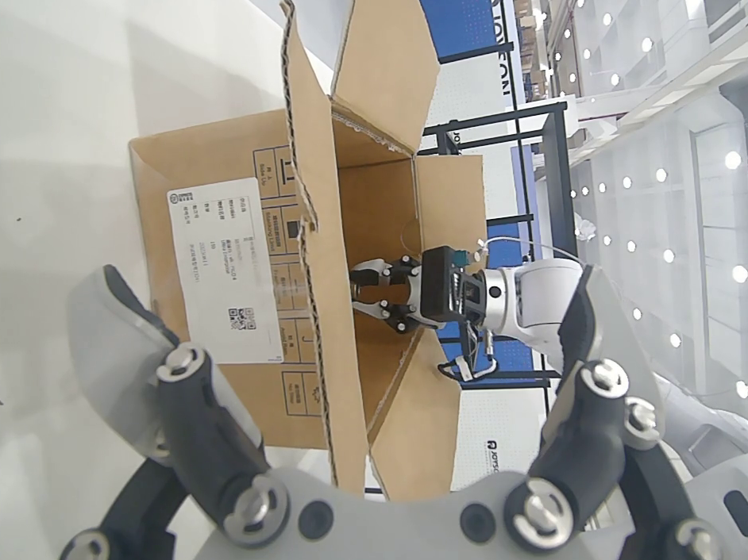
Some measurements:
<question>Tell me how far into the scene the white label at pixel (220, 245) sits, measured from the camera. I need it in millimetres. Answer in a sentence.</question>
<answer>Along the camera's viewing axis, the white label at pixel (220, 245) is 265 mm out.</answer>
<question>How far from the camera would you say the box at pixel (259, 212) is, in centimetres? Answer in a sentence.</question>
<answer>Relative to the camera, the box at pixel (259, 212) sits at a depth of 25.5 cm.</answer>
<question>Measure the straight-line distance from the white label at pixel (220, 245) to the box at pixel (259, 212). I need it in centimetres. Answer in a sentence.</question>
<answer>The actual distance between the white label at pixel (220, 245) and the box at pixel (259, 212) is close to 3.9 cm.</answer>
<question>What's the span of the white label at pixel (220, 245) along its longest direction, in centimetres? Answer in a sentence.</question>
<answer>The longest visible dimension of the white label at pixel (220, 245) is 12.9 cm.</answer>
